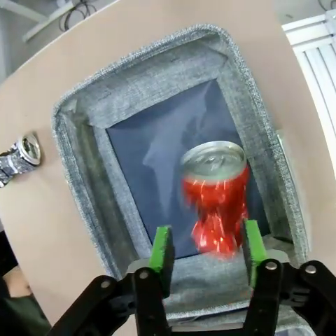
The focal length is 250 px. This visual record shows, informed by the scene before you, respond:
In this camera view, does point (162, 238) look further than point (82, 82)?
No

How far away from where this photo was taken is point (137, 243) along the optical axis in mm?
346

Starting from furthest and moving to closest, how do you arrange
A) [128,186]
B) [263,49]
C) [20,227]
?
[20,227], [128,186], [263,49]

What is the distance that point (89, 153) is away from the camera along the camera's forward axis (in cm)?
31.8

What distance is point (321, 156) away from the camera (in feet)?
0.910

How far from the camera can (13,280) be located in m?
0.556

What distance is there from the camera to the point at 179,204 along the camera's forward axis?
327mm

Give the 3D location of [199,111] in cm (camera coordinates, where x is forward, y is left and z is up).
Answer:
(30.2, -3.9, 6.9)

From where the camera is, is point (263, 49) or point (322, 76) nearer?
point (263, 49)

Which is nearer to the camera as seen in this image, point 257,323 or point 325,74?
point 257,323

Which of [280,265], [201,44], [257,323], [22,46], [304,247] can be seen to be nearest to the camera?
[257,323]

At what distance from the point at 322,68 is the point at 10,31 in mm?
2008

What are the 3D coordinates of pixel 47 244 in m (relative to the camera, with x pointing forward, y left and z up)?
(0.420, 0.224, -0.142)

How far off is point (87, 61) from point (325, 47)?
41.1cm

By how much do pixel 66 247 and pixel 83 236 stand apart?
1.97 inches

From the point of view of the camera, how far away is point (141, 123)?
325 millimetres

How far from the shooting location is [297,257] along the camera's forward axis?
0.231m

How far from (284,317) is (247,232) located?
8.07 inches

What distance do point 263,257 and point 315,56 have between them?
0.427 metres

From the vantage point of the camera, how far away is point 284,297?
88 millimetres

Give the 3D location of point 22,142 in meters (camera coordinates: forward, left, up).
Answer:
(0.356, 0.231, 0.041)

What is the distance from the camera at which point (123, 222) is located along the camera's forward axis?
345mm

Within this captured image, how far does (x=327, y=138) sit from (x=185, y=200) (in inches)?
11.14
